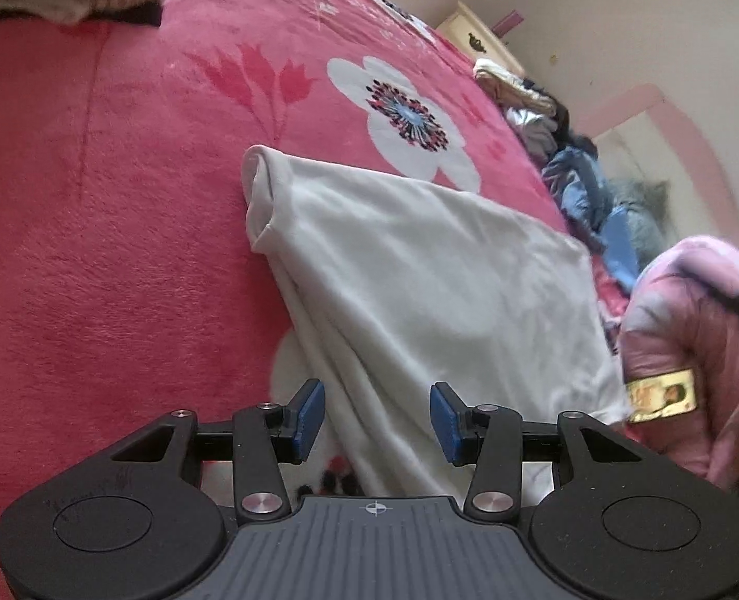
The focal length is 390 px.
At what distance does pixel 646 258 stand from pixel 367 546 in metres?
1.296

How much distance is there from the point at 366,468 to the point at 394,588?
154 millimetres

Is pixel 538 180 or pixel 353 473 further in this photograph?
pixel 538 180

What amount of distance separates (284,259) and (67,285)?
0.108m

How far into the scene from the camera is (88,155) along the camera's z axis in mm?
155

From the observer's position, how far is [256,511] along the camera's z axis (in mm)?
61

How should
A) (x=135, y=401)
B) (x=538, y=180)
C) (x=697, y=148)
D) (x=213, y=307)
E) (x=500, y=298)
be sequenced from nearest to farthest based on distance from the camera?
(x=135, y=401)
(x=213, y=307)
(x=500, y=298)
(x=538, y=180)
(x=697, y=148)

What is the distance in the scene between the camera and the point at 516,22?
4.316 feet

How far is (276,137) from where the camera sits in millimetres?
260

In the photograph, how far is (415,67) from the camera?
0.552 m

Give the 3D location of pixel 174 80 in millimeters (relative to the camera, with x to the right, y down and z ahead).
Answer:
(-136, -152, 215)

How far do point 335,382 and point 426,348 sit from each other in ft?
0.216

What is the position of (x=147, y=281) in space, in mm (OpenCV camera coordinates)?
(-102, -8, 158)

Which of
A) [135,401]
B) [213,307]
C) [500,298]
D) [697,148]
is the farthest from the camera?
[697,148]

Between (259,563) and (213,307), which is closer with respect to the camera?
(259,563)

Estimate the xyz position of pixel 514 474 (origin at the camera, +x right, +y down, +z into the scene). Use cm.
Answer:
(2.9, 3.6, 7.0)

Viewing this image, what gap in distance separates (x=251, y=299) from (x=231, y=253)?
1.06 inches

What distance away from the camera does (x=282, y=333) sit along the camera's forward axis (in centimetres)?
20.0

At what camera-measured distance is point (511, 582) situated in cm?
4.4

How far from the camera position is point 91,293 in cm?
13.8

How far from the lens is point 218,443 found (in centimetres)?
9.0

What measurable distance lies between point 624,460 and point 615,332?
661 millimetres

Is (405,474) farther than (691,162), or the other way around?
(691,162)
